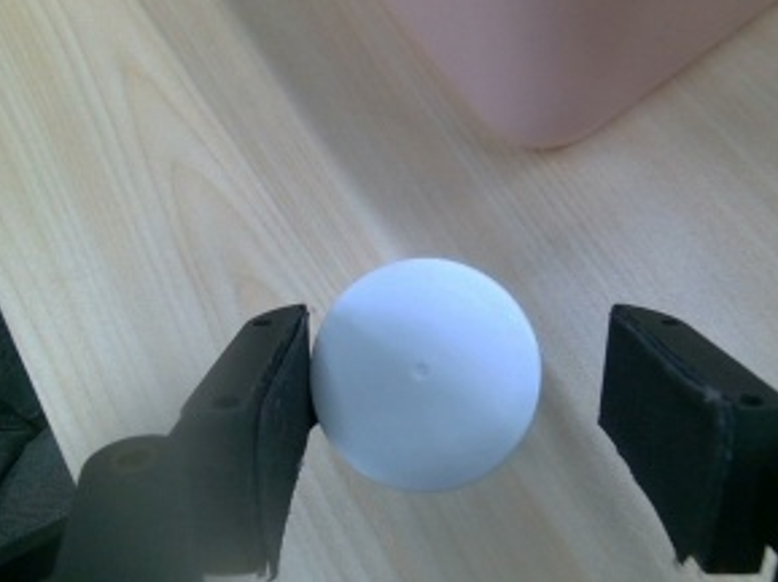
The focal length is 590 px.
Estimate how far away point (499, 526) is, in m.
0.15
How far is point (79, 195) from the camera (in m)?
0.18
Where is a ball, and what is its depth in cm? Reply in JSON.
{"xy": [423, 354], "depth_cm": 8.9}
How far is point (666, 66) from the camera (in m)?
0.16
